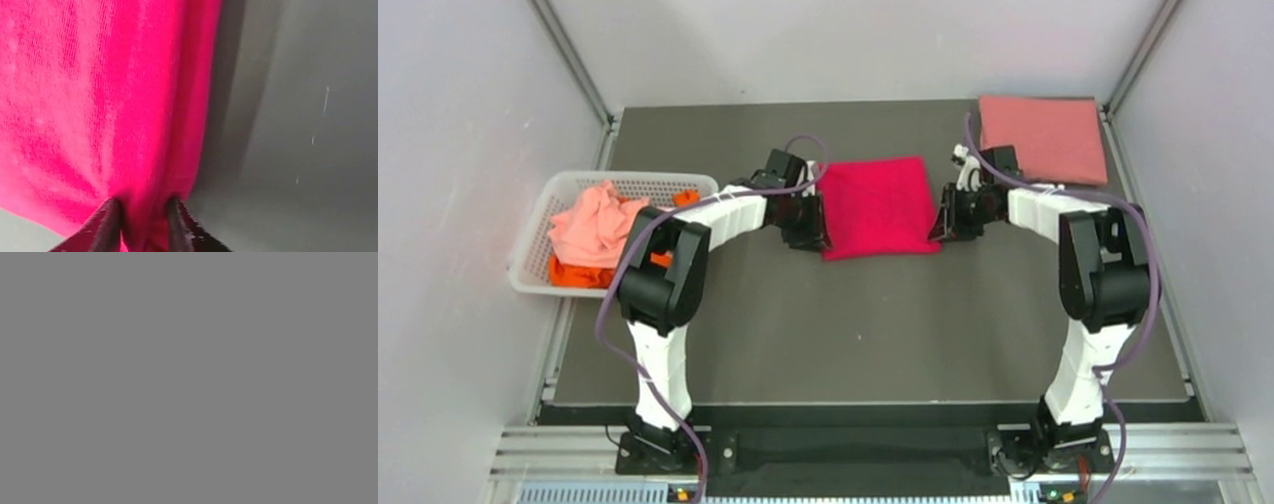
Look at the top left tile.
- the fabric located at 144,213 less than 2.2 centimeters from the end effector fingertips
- yep
